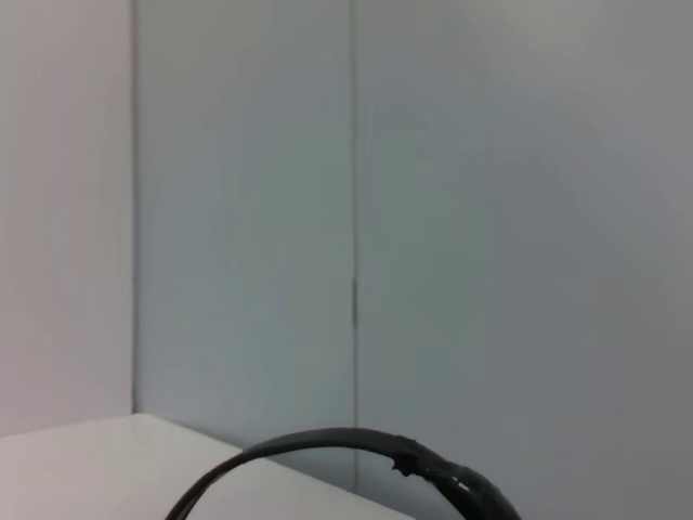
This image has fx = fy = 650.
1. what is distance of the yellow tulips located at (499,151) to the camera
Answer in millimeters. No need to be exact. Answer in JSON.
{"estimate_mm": null}
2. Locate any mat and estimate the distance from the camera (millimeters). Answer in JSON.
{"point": null, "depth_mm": null}
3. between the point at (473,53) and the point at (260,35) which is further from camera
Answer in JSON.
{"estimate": "point at (260,35)"}
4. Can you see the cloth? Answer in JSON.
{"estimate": false}
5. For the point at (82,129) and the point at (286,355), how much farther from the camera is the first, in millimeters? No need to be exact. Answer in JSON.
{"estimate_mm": 125}
